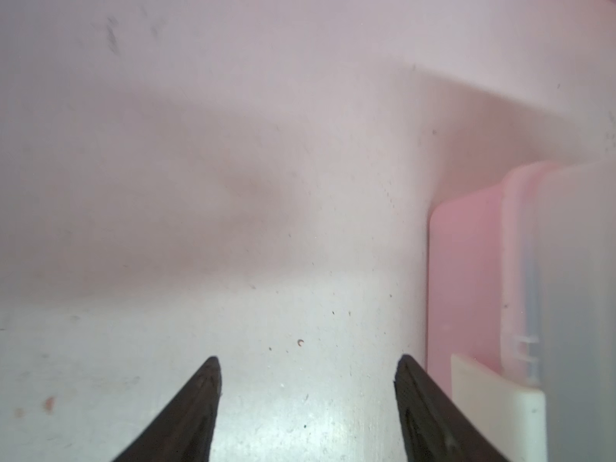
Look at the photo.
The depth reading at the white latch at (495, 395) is 12.8 cm.
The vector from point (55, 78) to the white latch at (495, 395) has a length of 28.9 cm.
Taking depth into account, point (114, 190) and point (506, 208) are 22.1 cm apart.
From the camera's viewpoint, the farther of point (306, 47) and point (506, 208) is point (306, 47).
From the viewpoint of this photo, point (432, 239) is 20.9 cm away.
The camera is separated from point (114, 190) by 15.3 cm.
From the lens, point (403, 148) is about 21.4 cm away.
